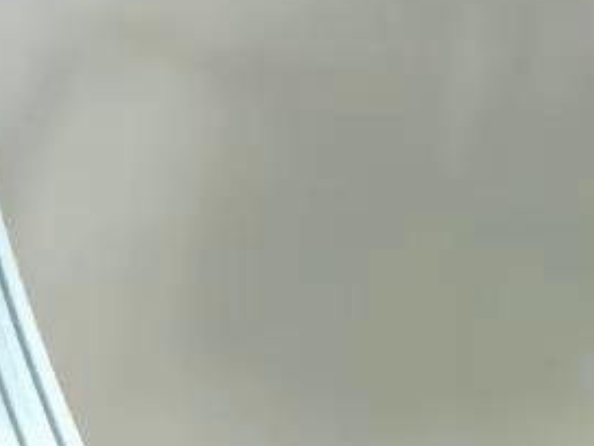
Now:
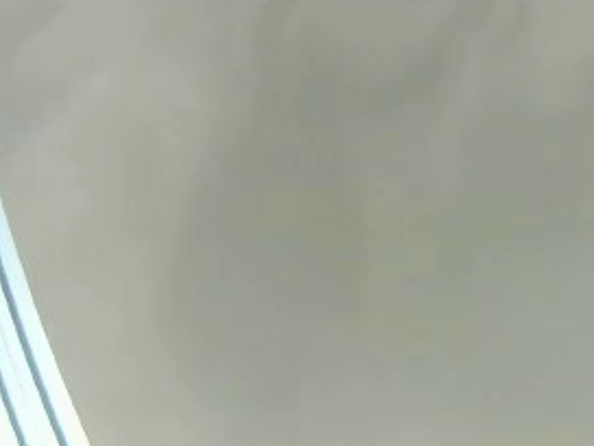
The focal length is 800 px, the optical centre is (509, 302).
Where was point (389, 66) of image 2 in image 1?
[404, 143]
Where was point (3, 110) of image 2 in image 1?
[17, 180]
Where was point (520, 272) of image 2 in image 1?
[536, 355]
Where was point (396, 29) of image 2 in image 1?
[409, 104]
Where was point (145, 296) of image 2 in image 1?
[167, 376]
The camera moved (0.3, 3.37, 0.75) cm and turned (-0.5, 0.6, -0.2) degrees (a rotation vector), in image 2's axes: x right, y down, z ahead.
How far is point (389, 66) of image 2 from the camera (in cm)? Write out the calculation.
Same point in image 1: (404, 143)
Lens distortion: too large to triangulate
Depth by eye ≈ 38.1 cm
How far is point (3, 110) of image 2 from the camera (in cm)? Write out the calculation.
Same point in image 1: (17, 180)
Lens distortion: too large to triangulate
Depth by eye ≈ 37.3 cm
